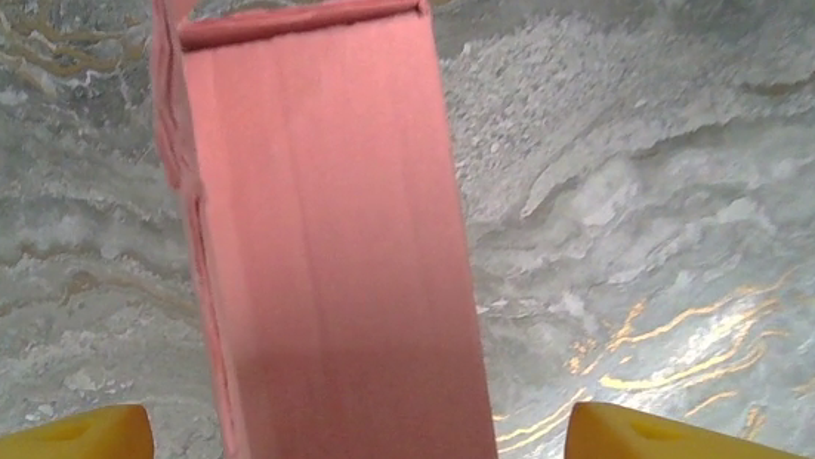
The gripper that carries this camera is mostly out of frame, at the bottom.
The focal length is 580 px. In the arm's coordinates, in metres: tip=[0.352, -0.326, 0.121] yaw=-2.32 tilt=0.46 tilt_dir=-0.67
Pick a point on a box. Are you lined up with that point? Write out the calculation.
Box: pixel (327, 293)
Spot straight below the gripper: (357, 438)
Gap right in the picture ≈ -0.003 m
Gap up in the picture ≈ 0.026 m
Picture right, in the arm's axes = (cos(yaw), sin(yaw)) = (cos(-2.32), sin(-2.32)) = (-0.681, -0.732)
Picture up, in the arm's axes = (-sin(yaw), cos(yaw)) = (0.732, -0.681)
Move = gap right × picture right + gap up × picture up = -0.003 × (-0.681, -0.732) + 0.026 × (0.732, -0.681) = (0.021, -0.016) m
New position = tip + move = (0.352, -0.326) + (0.021, -0.016) = (0.373, -0.342) m
Distance to move = √(0.021² + (-0.016)²) = 0.026 m
Lined up (within 0.02 m)? 0.026 ≥ 0.02, so no
